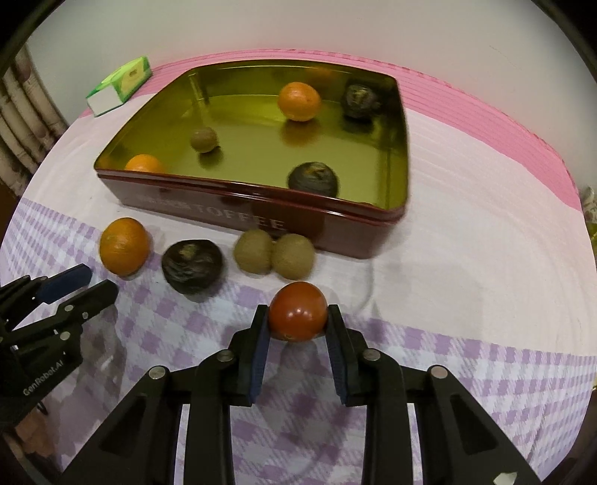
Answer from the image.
The span of the red fruit from edge to edge is 2.8 centimeters.
The red fruit sits 10.3 centimeters from the camera.
The distance of the tin at (x=238, y=220) from the red fruit at (x=297, y=311) is about 6.7 centimeters.
